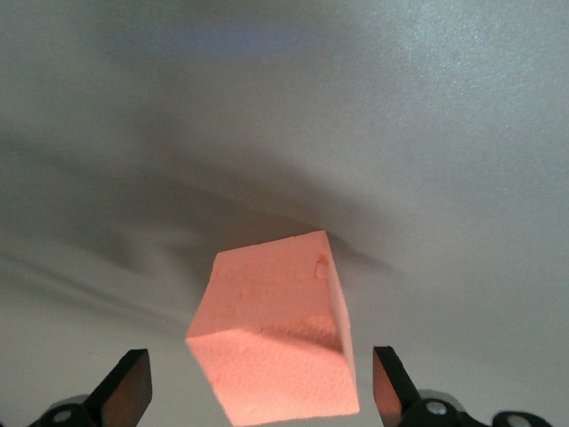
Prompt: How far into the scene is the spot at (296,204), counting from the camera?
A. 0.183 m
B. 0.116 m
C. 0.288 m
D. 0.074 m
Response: A

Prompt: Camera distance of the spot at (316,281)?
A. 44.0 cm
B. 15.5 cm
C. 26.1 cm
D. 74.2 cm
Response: B

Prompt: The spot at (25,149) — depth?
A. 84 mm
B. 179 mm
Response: B

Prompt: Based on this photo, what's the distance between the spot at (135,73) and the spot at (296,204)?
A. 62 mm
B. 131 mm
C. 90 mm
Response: C

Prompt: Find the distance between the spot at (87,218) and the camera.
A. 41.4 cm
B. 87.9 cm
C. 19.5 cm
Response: C

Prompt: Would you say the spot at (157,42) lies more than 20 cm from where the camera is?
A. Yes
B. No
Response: B

